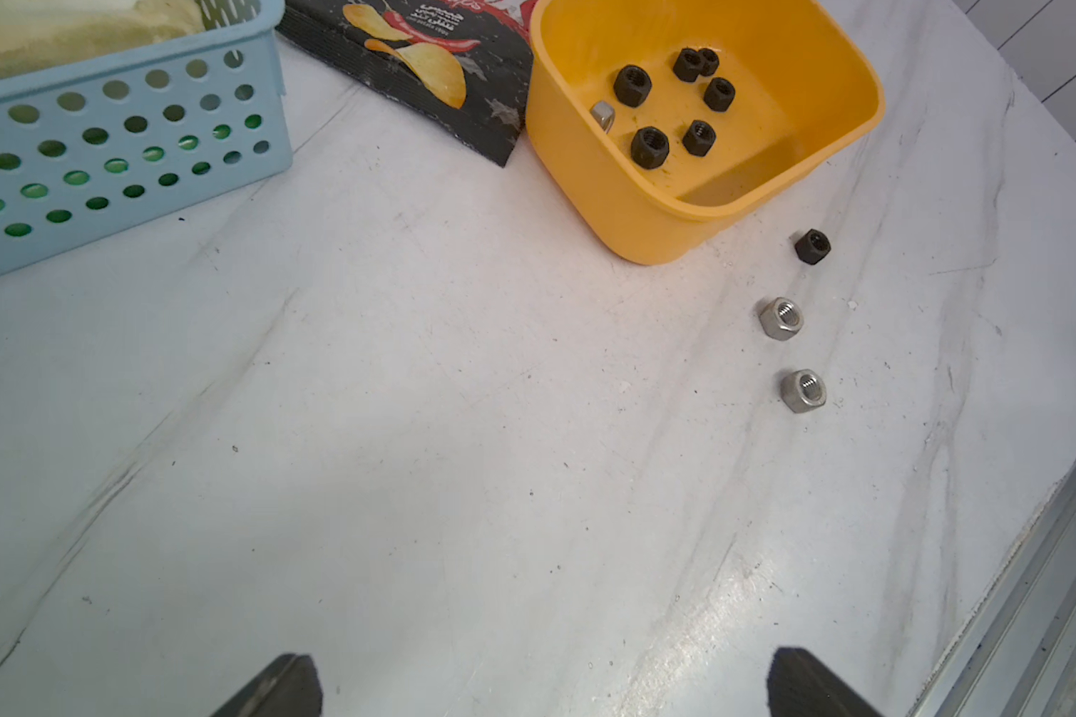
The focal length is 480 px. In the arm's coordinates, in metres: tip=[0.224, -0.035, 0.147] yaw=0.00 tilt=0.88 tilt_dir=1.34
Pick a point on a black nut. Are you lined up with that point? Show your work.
Black nut: at (811, 246)
Where the gripper would land if lowered vertically: (447, 629)
Gap right in the image ≈ 0.245 m
Gap up in the image ≈ 0.229 m
Image right, in the arm's axes = (cos(yaw), sin(yaw)) = (cos(0.00), sin(0.00)) = (1.000, 0.000)
Image up, in the arm's axes = (-sin(yaw), cos(yaw)) = (0.000, 1.000)
Move = gap right · image right + gap up · image up = 0.245 · (1.000, 0.000) + 0.229 · (0.000, 1.000) = (0.245, 0.229) m
New position = tip + move = (0.224, -0.035) + (0.245, 0.229) = (0.469, 0.194) m
Distance to move = √(0.245² + 0.229²) = 0.335 m
Lined up (within 0.02 m)? 0.335 ≥ 0.02, so no
